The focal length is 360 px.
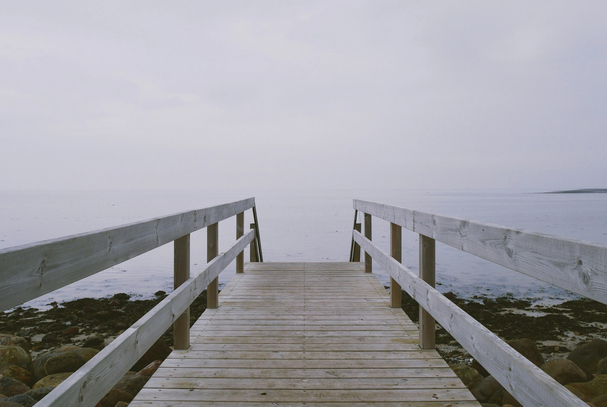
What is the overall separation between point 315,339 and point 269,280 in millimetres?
2367

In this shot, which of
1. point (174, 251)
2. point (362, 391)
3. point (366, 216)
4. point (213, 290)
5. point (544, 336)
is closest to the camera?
point (362, 391)

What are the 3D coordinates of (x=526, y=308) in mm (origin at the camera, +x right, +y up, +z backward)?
(5590, -2647, -9025)

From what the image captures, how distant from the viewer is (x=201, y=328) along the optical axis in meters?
3.35

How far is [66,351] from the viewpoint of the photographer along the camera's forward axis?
14.3ft

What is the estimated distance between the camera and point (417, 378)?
2.38 meters

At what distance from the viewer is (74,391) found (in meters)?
1.22

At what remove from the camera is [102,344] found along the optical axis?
19.8 feet

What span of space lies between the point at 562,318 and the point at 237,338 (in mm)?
7918

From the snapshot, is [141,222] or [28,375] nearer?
[141,222]

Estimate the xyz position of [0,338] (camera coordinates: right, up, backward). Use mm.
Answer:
(-4625, -2072, -5522)

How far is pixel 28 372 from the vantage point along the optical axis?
13.8 ft

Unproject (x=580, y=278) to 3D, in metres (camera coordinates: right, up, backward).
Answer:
(0.81, -0.22, -1.05)

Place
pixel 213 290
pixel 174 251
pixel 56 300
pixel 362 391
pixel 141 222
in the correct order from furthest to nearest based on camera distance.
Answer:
pixel 56 300
pixel 213 290
pixel 174 251
pixel 362 391
pixel 141 222

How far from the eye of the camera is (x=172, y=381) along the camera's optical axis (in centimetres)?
236

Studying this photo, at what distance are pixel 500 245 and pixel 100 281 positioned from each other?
14.0 m

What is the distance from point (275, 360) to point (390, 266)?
4.55 feet

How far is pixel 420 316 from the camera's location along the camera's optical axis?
2.88 metres

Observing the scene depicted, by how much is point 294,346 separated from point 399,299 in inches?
58.6

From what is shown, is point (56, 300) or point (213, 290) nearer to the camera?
point (213, 290)

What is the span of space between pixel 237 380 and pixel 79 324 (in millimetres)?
6749

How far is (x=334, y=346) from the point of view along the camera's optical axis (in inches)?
116
